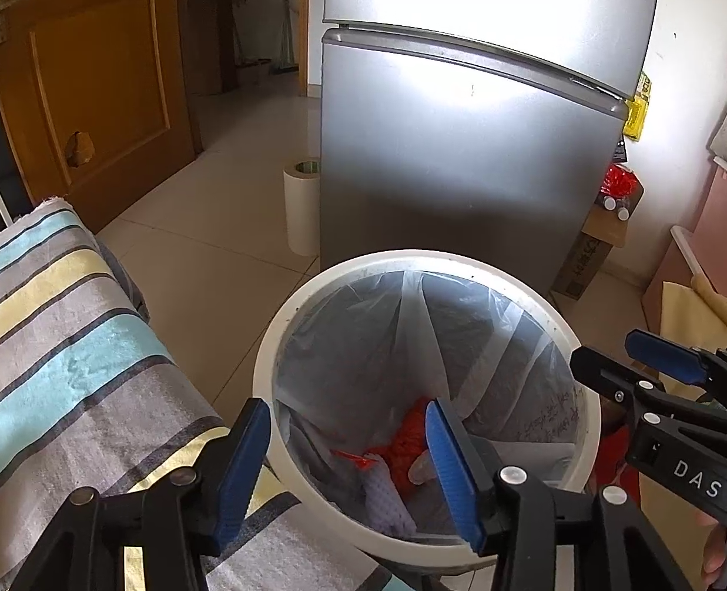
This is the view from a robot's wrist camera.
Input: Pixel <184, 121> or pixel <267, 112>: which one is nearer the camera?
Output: pixel <184, 121>
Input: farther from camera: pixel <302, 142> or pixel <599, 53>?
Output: pixel <302, 142>
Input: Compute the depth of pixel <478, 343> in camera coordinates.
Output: 33.3 cm
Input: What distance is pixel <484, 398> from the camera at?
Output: 35.2 cm
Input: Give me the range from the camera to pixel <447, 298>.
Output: 32.1 cm
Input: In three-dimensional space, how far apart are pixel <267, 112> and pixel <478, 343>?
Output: 209.5 cm
